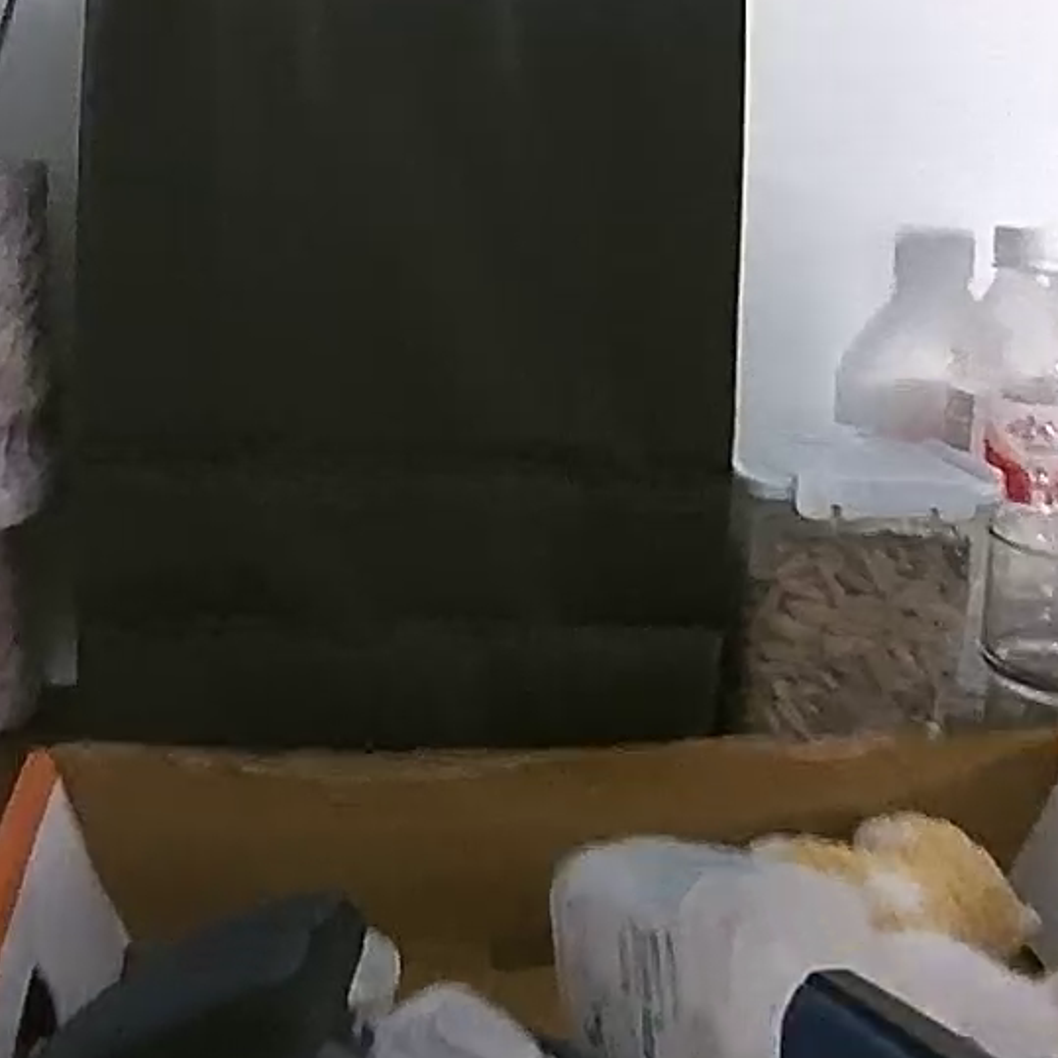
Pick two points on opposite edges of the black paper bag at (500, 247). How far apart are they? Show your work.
Real span ≈ 24.8 cm
Edges: (78, 239), (738, 253)
Apparent span = sqrt((738 - 78)^2 + (253 - 239)^2) = 660 px
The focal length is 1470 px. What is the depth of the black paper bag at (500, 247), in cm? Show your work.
Depth = focal length * real span / apparent span = 1470 * 24.8 / 660 = 55.2 cm
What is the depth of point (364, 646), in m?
0.575
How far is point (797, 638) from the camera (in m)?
0.572
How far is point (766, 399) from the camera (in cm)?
65.7
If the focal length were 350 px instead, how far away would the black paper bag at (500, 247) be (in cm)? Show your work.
Depth = focal length * real span / apparent span = 350 * 24.8 / 660 = 13.2 cm
